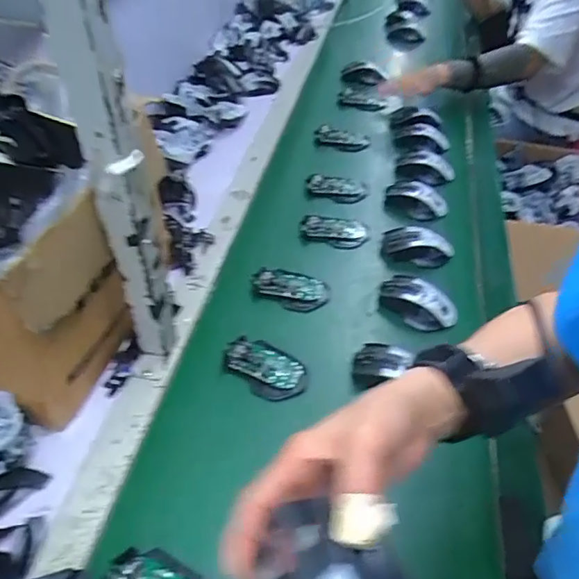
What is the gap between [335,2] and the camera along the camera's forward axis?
5.773ft

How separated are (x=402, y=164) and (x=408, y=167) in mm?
19

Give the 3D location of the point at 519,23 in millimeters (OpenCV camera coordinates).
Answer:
(650, -750, 1455)

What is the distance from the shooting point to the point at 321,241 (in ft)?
2.83

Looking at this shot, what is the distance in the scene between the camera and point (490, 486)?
21.81 inches

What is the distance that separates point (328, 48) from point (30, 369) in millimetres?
1317

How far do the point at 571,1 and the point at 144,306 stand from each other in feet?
3.90

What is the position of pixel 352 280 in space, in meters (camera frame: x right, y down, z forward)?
(0.099, -0.014, 0.808)

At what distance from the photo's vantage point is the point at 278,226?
88.9cm

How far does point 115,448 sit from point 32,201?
296mm

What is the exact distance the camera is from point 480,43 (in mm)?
1551

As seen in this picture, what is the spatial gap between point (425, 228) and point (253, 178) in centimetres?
34.5

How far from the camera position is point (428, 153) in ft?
3.44

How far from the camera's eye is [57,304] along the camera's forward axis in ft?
1.63

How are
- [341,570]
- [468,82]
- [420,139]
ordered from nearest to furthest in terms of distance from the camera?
[341,570]
[420,139]
[468,82]

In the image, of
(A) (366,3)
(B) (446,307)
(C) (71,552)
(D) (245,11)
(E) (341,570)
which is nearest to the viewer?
(E) (341,570)

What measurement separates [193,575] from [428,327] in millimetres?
431

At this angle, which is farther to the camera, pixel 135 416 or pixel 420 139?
pixel 420 139

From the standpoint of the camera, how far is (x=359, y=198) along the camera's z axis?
962 millimetres

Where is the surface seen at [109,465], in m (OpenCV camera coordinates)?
(-0.204, 0.199, 0.582)

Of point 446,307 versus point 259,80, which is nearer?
point 446,307

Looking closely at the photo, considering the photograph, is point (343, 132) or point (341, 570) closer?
point (341, 570)

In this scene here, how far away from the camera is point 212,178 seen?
1.04 meters
